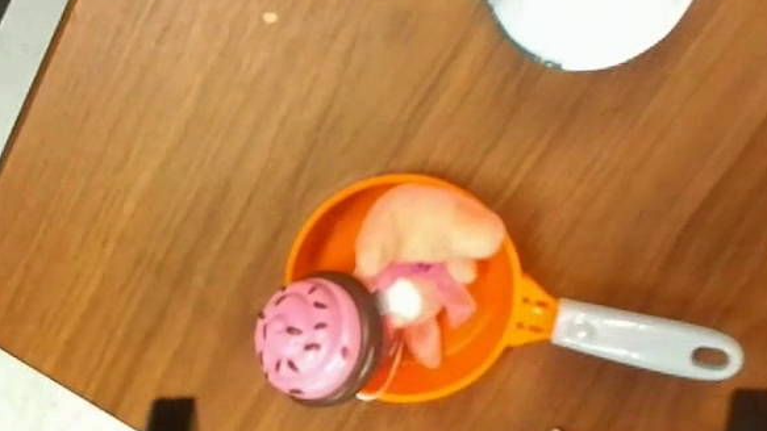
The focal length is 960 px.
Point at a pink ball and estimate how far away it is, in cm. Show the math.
Pixel: (311, 339)
Opposite edges: (254, 339), (382, 339)
Size in the image = 382 - 254 = 128 px
Real size: about 4.4 cm
Distance from the camera = focal length * real size / size in the image = 960 * 4.4 / 128 = 33.0 cm
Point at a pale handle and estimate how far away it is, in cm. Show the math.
Pixel: (642, 339)
Opposite edges: (553, 322), (742, 363)
Size in the image = sqrt((742 - 553)^2 + (363 - 322)^2) = 193 px
Real size: about 6.5 cm
Distance from the camera = focal length * real size / size in the image = 960 * 6.5 / 193 = 32.3 cm
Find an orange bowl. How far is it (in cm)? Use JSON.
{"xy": [445, 379], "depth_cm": 37.3}
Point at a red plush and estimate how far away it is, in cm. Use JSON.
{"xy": [425, 229], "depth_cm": 33.7}
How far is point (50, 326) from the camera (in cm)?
42.9
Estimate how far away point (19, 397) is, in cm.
132.1
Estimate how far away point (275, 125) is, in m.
0.382
